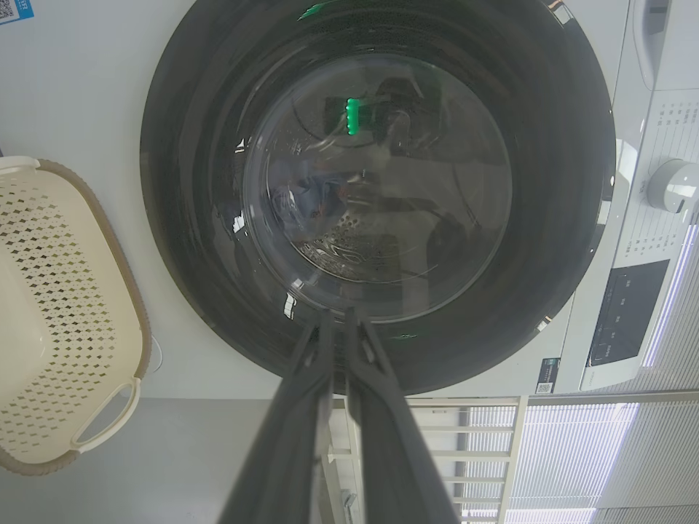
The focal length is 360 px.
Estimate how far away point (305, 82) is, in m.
0.396
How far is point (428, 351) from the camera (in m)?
0.457
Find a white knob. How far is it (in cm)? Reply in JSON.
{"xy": [676, 185], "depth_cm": 40.6}
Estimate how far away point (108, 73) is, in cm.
39.6
